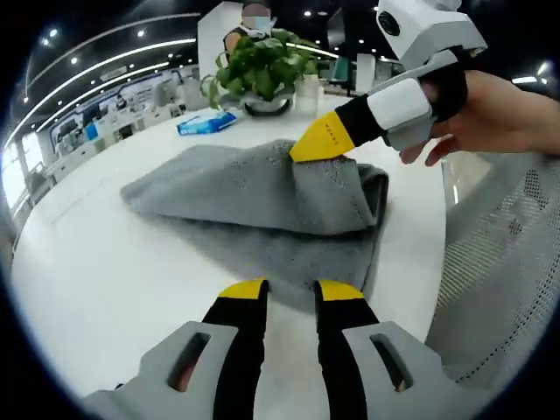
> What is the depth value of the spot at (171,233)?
Roughly 6.5in from the viewpoint.
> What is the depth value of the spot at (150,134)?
Roughly 22.9in from the viewpoint.
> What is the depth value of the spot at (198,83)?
Roughly 72.0in from the viewpoint.
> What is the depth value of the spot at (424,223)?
Roughly 6.8in from the viewpoint.
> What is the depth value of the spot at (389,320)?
Roughly 3.8in from the viewpoint.
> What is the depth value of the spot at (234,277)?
Roughly 5.2in from the viewpoint.
